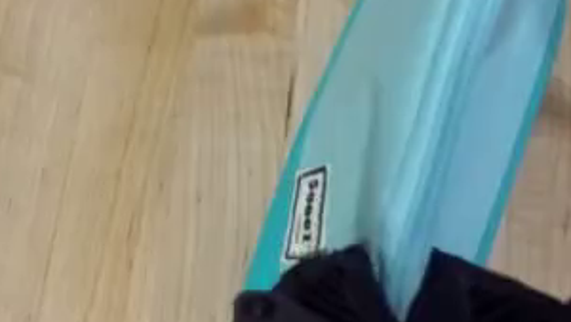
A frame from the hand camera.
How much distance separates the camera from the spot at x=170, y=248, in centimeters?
I'd estimate 27.8 cm.
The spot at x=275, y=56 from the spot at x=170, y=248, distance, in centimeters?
Straight line: 9.9 cm.
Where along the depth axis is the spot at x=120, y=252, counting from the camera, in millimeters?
The depth is 277 mm.
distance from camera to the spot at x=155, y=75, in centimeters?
Approximately 31.0 cm.
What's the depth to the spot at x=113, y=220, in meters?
Roughly 0.283 m.
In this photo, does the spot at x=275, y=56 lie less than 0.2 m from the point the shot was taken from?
No.
